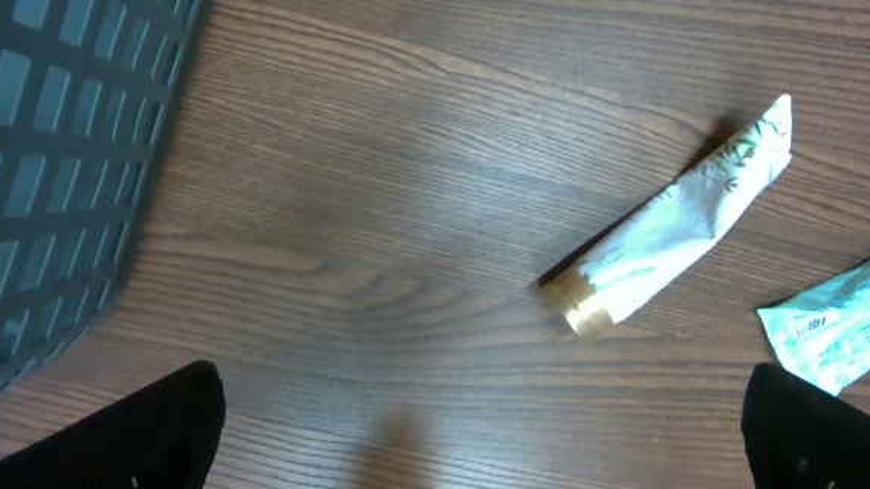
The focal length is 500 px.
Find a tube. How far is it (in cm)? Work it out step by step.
Position in the image: (665, 236)
Endpoints: (566, 317), (791, 133)
Apparent size = √((791 − 566)² + (317 − 133)²) = 291 px
True size ≈ 20.1 cm
Depth = focal length × true size / apparent size = 500 × 20.1 / 291 = 34.5 cm
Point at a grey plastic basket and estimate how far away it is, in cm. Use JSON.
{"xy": [98, 2], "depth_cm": 21.4}
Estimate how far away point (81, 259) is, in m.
0.265
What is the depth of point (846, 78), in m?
0.379
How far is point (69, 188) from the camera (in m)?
0.234
